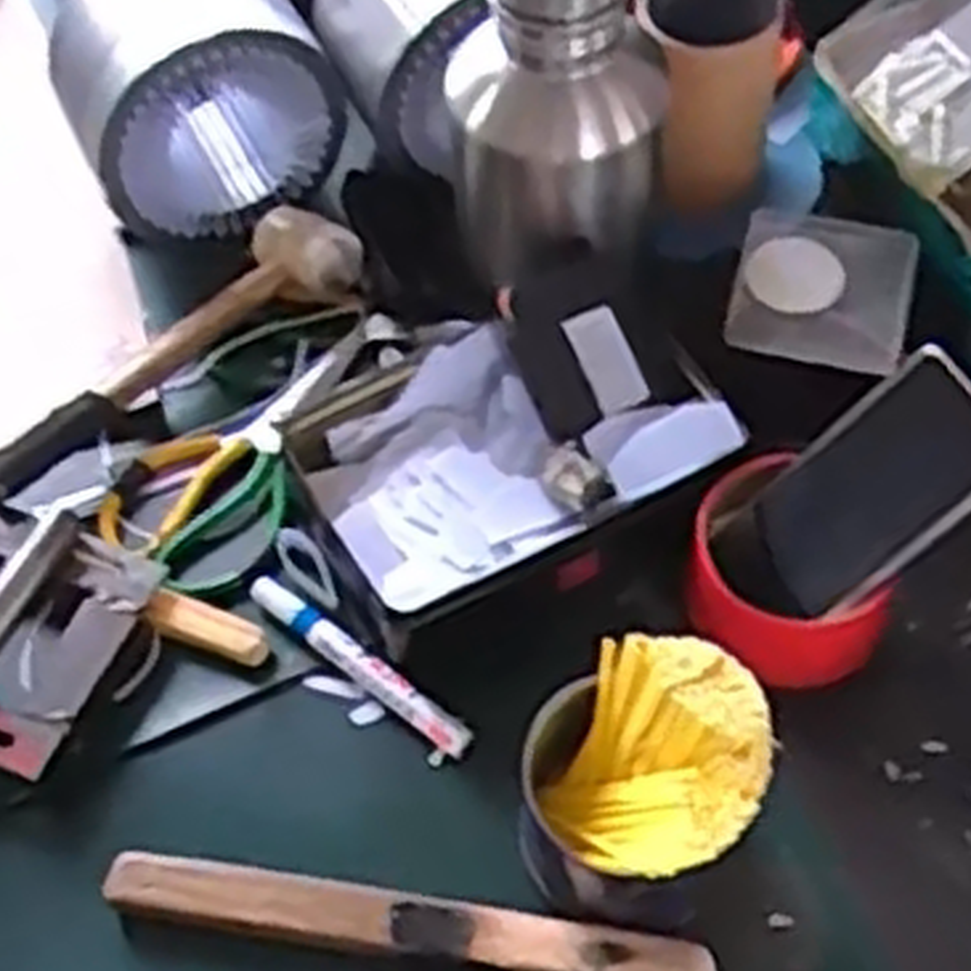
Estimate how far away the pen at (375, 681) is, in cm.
77.7
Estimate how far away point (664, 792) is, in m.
0.641
